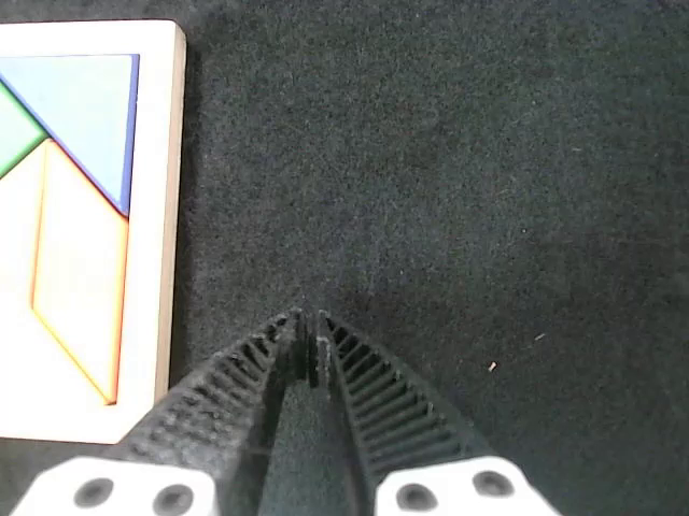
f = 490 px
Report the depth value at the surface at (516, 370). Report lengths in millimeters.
142 mm
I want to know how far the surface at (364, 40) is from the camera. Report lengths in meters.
0.152 m
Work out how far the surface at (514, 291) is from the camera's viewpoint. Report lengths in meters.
0.144 m
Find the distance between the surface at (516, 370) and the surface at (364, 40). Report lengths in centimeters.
10.9 cm
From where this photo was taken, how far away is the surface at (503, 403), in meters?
0.141 m
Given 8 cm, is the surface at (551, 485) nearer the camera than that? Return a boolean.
false
